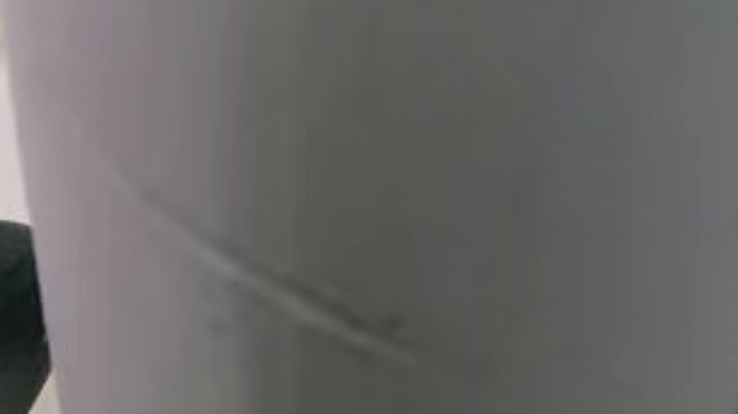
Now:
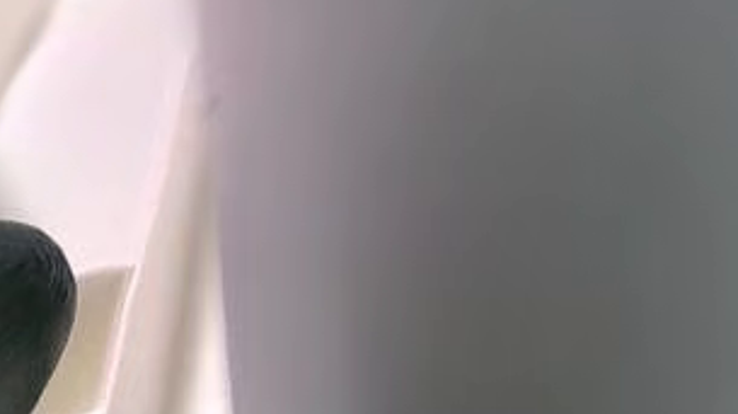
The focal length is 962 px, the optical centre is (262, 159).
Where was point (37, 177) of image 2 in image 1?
out of view
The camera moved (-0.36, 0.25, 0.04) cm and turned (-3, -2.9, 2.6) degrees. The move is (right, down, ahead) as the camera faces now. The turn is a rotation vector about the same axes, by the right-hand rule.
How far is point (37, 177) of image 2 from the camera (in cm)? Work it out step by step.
Match in image 1: out of view, so can't triangulate
Depth ≈ 24.4 cm
